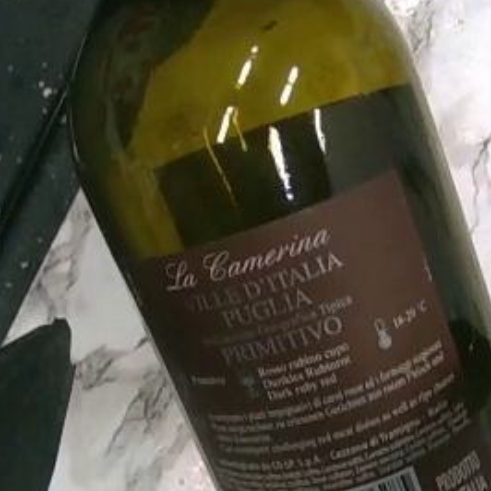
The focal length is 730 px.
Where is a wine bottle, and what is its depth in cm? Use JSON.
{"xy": [263, 170], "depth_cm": 12.4}
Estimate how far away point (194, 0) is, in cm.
12.8
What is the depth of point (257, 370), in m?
0.13
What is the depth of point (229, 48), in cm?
12.5
